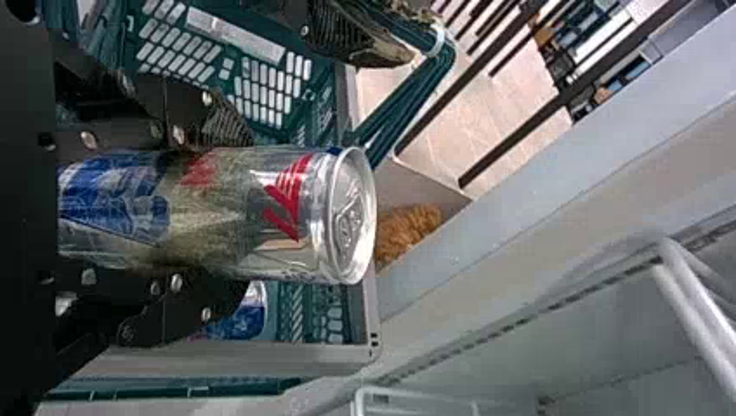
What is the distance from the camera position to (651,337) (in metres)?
0.34

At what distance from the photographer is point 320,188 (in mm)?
132

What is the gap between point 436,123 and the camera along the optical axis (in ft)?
5.04

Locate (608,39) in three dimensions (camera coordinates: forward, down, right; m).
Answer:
(3.818, -1.715, 2.397)

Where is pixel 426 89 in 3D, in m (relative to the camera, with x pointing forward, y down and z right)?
(0.255, -0.080, 0.035)

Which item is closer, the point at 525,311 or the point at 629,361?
the point at 525,311

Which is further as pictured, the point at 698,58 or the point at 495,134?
the point at 495,134

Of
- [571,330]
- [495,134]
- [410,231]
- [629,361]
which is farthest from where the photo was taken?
[495,134]

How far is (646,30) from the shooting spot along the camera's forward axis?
839 mm

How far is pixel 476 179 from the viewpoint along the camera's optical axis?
4.643 feet

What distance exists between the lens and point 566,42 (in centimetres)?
401.6

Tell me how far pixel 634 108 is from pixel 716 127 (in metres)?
0.03

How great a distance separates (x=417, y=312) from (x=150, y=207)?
0.18m

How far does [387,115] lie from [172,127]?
0.546 ft

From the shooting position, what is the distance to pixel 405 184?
121.1 cm

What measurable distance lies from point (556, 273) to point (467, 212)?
0.07m

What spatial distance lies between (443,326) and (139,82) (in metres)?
0.25

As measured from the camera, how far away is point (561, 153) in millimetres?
199

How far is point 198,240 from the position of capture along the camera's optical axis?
141 millimetres

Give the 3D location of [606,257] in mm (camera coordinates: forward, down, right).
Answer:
(225, 31, 140)

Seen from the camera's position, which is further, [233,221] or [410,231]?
[410,231]

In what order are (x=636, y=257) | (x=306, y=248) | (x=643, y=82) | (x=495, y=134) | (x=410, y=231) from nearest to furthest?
(x=306, y=248)
(x=643, y=82)
(x=636, y=257)
(x=410, y=231)
(x=495, y=134)

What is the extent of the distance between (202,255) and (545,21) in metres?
4.73
